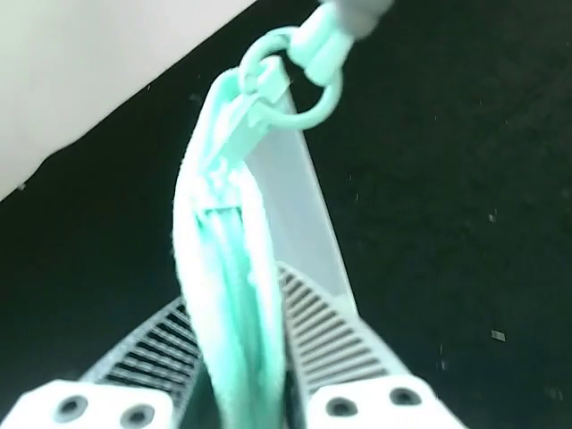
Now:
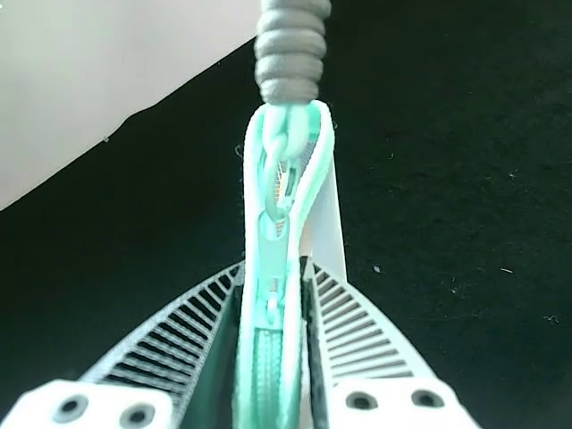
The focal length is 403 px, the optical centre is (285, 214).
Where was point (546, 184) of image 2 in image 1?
[530, 227]
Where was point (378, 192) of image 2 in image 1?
[346, 242]
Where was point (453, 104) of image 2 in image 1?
[417, 132]
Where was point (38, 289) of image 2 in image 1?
out of view
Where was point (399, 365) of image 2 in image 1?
on the gripper
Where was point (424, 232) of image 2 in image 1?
[402, 290]
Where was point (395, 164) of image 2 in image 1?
[361, 208]
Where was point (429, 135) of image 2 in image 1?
[395, 171]
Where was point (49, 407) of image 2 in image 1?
on the gripper
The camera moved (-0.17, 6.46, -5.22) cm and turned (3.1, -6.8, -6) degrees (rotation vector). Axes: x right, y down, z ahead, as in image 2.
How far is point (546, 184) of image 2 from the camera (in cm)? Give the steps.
In image 1: (530, 227)
Lens distortion: small
With the camera's turn undone = (530, 227) rotated by (-3.1, 6.8, 6) degrees = (598, 282)
Shift in y = 282 - 184 = 98 px
Pixels from centre = 282 - 214 = 68 px
Depth = (focal length · move down - pixels from centre · move ahead) / shift = (403 · 6.46 - 68 · (-5.22)) / 98 = (2603.38 - (-354.96)) / 98 = 2958.34 / 98 = 30.2 cm
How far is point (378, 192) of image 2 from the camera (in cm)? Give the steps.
In image 1: (346, 242)
Lens distortion: small
With the camera's turn undone = (346, 242) rotated by (-3.1, 6.8, 6) degrees = (392, 274)
Shift in y = 274 - 192 = 82 px
Pixels from centre = 274 - 214 = 60 px
Depth = (focal length · move down - pixels from centre · move ahead) / shift = (403 · 6.46 - 60 · (-5.22)) / 82 = (2603.38 - (-313.2)) / 82 = 2916.58 / 82 = 35.6 cm
